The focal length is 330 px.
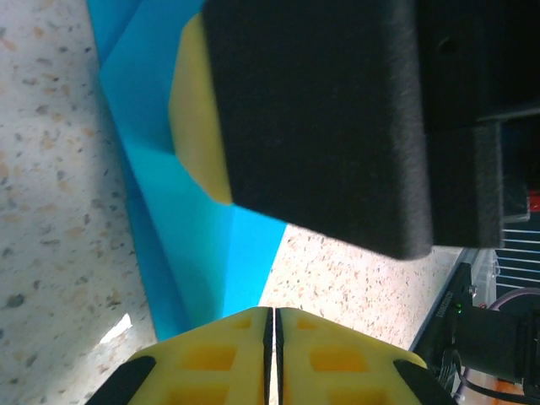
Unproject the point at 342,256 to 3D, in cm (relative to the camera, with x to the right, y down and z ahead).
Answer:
(4.3, 3.2, 19.7)

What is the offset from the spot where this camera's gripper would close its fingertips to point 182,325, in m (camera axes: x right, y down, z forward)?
(-0.032, 0.009, 0.020)

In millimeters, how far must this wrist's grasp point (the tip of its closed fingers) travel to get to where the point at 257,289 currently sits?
43

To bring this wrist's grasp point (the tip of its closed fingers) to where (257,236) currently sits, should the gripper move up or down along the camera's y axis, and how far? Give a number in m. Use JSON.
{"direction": "up", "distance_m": 0.020}

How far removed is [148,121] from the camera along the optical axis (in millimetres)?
97

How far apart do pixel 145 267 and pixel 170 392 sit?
0.055 metres

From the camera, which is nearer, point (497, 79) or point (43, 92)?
point (497, 79)

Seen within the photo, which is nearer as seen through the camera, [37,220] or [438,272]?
[37,220]

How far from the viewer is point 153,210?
0.335ft

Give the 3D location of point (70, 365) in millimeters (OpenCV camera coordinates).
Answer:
(-55, 45, 89)

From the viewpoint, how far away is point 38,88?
0.272ft

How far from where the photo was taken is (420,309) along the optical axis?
0.998 feet

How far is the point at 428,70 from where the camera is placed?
0.051 m

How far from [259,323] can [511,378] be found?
333 mm

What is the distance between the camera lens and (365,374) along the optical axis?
58 millimetres

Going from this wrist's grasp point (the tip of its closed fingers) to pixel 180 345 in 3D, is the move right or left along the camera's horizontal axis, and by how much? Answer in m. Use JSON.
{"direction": "left", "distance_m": 0.020}

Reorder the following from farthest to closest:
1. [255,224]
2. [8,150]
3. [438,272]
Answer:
[438,272]
[255,224]
[8,150]

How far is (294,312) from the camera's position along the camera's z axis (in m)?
0.083

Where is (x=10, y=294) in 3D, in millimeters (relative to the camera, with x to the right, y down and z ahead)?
(-63, 23, 80)

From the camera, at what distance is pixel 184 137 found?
3.20 inches

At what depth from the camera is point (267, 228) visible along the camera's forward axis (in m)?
0.139

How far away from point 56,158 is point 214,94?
5.4cm

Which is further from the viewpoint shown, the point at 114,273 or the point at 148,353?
the point at 114,273

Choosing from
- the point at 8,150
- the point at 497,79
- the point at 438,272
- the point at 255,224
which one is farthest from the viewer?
the point at 438,272

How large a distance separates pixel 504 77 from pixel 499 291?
688 millimetres
